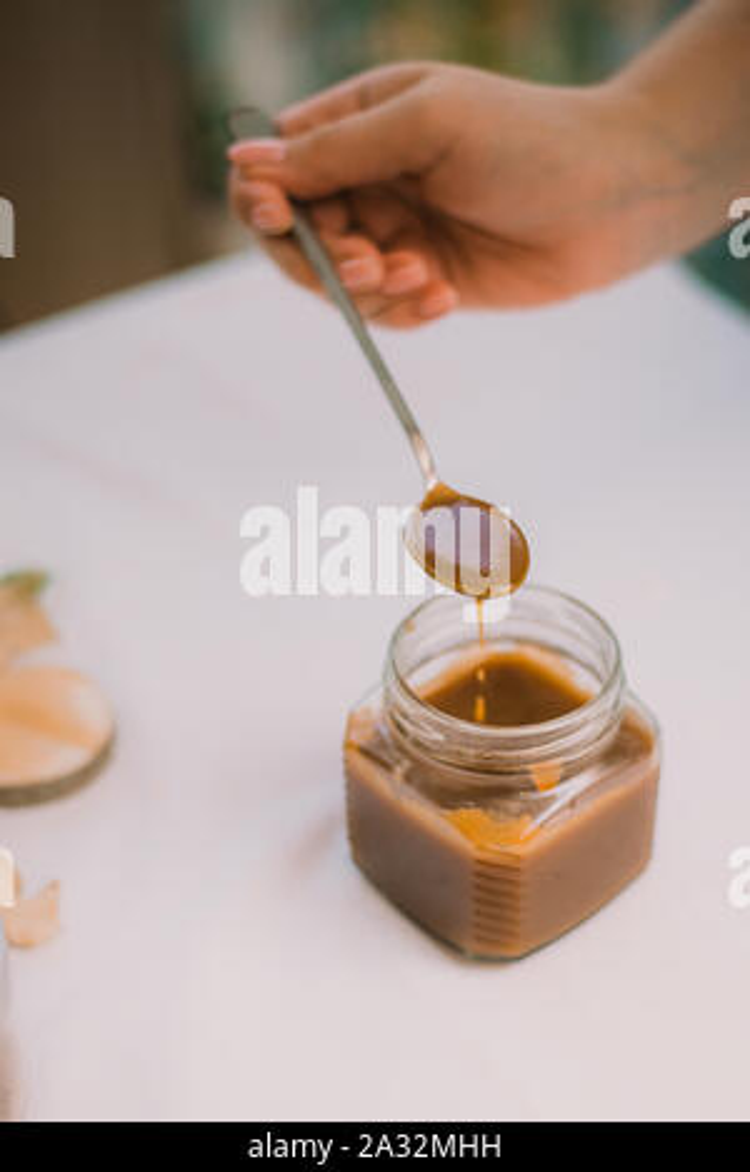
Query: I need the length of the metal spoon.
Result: Around 13.1 cm
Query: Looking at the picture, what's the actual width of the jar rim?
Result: Around 5.2 cm
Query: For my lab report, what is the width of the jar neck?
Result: Around 5.4 cm
